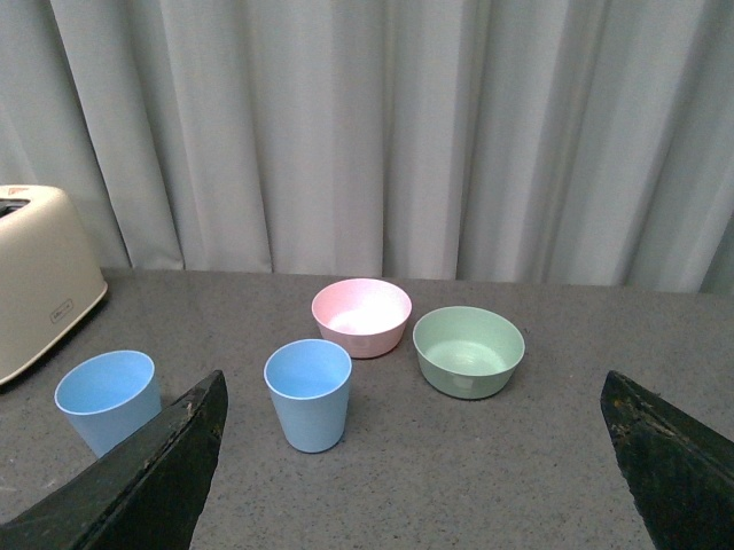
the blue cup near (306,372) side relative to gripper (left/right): left
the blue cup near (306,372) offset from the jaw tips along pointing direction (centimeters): 26.3
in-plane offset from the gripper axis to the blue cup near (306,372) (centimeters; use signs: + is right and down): [-6.8, 23.1]
